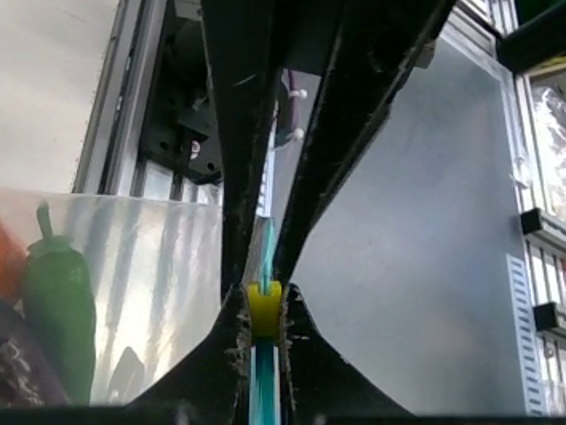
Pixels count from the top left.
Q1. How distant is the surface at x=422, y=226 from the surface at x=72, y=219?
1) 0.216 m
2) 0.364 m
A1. 2

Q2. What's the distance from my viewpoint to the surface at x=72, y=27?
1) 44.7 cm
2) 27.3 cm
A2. 1

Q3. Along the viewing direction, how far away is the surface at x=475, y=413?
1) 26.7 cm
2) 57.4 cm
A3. 2

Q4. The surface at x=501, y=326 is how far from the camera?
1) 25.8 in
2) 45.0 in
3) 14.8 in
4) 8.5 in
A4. 1

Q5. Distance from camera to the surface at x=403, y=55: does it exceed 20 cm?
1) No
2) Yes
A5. 1

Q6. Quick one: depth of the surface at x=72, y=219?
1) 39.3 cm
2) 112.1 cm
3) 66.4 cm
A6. 1

